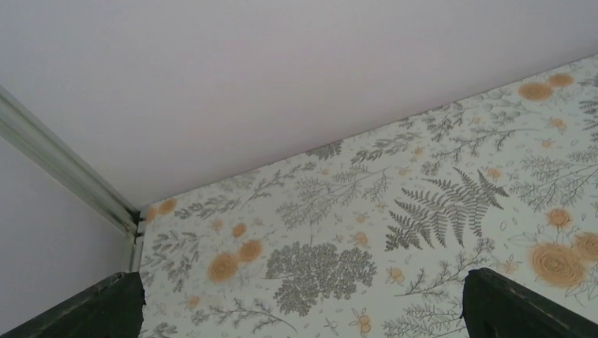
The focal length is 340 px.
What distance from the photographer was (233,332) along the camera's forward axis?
37.8cm

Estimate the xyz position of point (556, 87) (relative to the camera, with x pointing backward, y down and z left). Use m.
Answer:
(-0.479, -0.114, -0.363)

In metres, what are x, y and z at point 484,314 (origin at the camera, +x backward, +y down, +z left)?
(-0.084, 0.036, -0.046)

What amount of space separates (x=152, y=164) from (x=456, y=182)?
422mm

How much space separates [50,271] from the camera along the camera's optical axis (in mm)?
389

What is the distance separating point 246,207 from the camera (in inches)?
19.29

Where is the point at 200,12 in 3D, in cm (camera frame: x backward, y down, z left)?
(-36.1, -16.8, 10.5)

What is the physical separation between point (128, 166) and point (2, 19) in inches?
8.94

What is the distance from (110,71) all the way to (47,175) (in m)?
0.165

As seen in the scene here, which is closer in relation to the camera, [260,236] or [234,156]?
[260,236]

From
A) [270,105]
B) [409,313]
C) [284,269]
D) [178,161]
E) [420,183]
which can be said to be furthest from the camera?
[178,161]

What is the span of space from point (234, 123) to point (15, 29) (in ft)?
0.838

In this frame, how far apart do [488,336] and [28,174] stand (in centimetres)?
49.2

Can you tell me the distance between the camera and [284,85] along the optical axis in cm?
45.0

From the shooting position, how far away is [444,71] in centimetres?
48.2

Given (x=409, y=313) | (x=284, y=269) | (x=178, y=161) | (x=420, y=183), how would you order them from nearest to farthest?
(x=409, y=313) → (x=284, y=269) → (x=420, y=183) → (x=178, y=161)

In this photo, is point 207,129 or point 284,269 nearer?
point 284,269

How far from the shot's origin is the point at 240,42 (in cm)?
39.5

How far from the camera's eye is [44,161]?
1.404ft

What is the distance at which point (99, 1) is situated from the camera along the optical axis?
336mm

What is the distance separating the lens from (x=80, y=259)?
43.9 centimetres

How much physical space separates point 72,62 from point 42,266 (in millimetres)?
234

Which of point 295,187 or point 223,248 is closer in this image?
point 223,248
